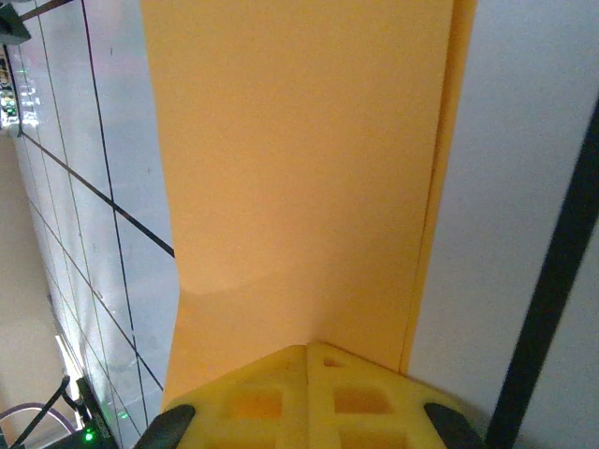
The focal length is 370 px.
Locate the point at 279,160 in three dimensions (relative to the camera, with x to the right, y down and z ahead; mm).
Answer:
(-4, -15, 84)

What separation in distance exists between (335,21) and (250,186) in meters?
0.044

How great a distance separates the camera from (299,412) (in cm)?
6.1

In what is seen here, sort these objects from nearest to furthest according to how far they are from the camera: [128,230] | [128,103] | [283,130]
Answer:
[283,130] < [128,103] < [128,230]

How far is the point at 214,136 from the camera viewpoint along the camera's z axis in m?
0.101

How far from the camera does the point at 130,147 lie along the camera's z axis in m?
0.157

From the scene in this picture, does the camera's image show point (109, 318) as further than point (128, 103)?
Yes

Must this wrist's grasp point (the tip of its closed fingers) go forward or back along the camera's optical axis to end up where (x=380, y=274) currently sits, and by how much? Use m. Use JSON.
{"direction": "back", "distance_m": 0.023}

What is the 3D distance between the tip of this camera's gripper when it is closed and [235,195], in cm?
4.8

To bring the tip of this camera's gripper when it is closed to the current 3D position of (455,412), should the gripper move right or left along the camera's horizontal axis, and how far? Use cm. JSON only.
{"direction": "right", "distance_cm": 2.3}

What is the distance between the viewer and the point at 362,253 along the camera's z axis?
0.072 metres

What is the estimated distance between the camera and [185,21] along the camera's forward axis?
99mm

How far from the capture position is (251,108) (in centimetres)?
8.7

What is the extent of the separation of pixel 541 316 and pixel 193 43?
0.328 ft

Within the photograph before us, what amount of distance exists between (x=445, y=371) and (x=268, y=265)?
0.049 metres

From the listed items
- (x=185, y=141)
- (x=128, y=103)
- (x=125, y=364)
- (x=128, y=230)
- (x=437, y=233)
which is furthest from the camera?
(x=125, y=364)

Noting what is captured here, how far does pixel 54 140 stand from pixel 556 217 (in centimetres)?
32.6

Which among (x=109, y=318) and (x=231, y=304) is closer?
(x=231, y=304)

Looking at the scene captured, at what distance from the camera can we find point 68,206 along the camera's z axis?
0.974ft

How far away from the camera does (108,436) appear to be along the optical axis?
1.376ft

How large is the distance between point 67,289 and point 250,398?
436 mm

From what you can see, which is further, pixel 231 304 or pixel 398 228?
pixel 231 304

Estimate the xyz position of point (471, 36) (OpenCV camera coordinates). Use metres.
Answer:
(0.023, -0.026, 0.049)

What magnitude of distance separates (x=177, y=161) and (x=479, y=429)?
0.108 metres

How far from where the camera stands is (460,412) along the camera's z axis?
2.52 inches

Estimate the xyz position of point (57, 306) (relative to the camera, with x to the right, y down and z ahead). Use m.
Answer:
(-0.368, 0.119, 0.558)

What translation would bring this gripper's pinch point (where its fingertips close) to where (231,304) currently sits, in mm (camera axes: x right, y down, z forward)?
(-23, -10, 24)
